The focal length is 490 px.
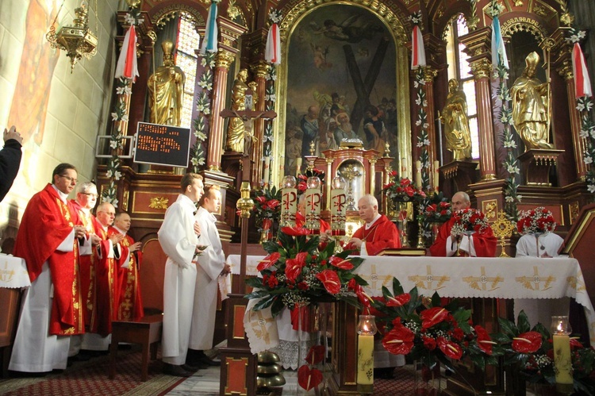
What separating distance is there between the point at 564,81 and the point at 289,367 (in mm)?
7318

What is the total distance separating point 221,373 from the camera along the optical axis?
3.49 metres

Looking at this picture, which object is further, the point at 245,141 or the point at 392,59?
the point at 392,59

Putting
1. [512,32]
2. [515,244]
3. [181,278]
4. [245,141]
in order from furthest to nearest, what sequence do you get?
1. [512,32]
2. [515,244]
3. [181,278]
4. [245,141]

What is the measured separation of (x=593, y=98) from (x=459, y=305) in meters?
5.96

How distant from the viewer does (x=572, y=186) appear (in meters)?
8.00

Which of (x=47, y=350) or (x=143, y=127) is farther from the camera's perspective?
(x=143, y=127)

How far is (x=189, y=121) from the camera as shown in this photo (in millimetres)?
9625

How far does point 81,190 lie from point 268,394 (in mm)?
3302

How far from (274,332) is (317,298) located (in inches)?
16.0

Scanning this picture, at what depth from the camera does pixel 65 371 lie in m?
4.72

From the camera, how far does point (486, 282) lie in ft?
12.1

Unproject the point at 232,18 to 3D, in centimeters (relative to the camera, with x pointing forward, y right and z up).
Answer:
(923, -122, 335)

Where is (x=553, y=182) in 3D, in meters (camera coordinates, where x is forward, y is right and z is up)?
(8.52, 4.41, 0.26)

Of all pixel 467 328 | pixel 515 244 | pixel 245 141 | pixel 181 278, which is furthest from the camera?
pixel 515 244

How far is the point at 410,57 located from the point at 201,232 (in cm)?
693

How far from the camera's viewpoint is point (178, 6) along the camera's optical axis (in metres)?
9.27

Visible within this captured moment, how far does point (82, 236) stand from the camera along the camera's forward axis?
4910 mm

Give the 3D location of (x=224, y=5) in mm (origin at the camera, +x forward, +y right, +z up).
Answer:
(9273, -1362, 3603)

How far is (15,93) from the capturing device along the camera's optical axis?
5.31 meters

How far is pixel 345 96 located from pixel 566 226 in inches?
190

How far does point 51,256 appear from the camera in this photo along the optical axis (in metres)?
4.55

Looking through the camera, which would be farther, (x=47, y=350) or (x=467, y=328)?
(x=47, y=350)
